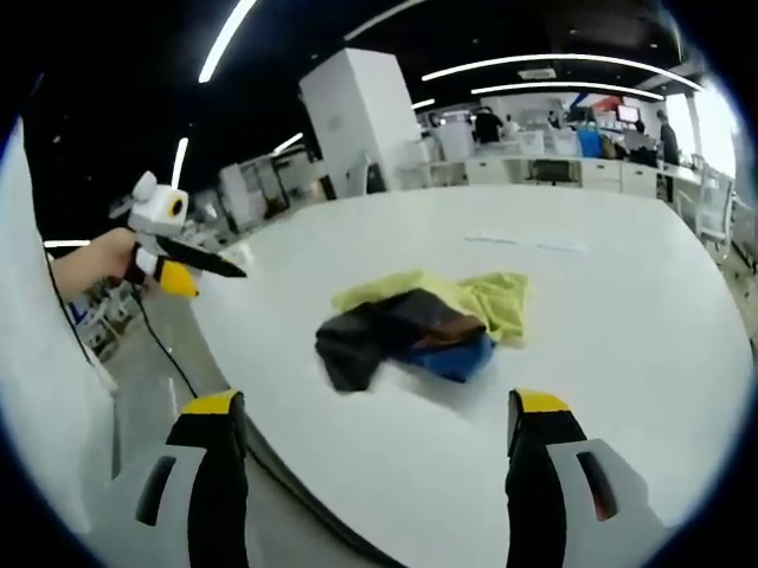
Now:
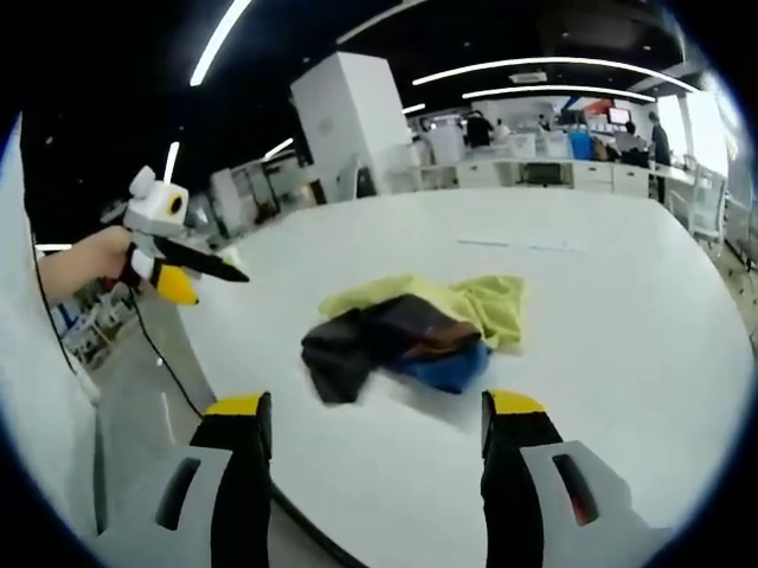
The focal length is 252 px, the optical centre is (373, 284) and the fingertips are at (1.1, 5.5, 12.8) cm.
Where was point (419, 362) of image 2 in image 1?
[427, 353]
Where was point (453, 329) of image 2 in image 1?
[459, 322]
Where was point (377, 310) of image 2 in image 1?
[388, 304]
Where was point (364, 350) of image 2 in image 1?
[375, 342]
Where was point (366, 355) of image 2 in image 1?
[377, 347]
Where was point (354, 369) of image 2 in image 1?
[366, 360]
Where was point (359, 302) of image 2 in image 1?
[370, 296]
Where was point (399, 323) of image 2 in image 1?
[409, 317]
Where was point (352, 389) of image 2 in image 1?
[364, 379]
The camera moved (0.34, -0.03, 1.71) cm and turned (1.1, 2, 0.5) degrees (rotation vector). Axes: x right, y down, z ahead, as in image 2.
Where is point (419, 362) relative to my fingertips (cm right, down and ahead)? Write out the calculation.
Same point in image 1: (427, 353)
Lens distortion: small
Corrected for the turn = (427, 353) rotated by (-1.1, -2, -0.5) degrees = (419, 357)
Parallax in y = 357 − 362 = -5 px, too small to triangulate
Estimated depth ≈ 24.5 cm
Right of the camera ≈ 4.7 cm
Down from the camera ≈ 8.0 cm
Offset = (right, down, depth) − fingertips = (4.7, 8.0, 24.5) − (1.1, 5.5, 12.8) = (3.6, 2.5, 11.7) cm
Is that point where the fingertips would close? no
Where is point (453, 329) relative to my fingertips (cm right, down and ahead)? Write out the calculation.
Same point in image 1: (459, 322)
Lens distortion: small
Corrected for the turn = (459, 322) rotated by (-1.1, -2, -0.5) degrees = (450, 326)
Parallax in x = 450 − 453 = -3 px, too small to triangulate
Estimated depth ≈ 25.7 cm
Right of the camera ≈ 8.4 cm
Down from the camera ≈ 4.8 cm
Offset = (right, down, depth) − fingertips = (8.4, 4.8, 25.7) − (1.1, 5.5, 12.8) = (7.3, -0.7, 12.9) cm
Is that point where the fingertips would close? no
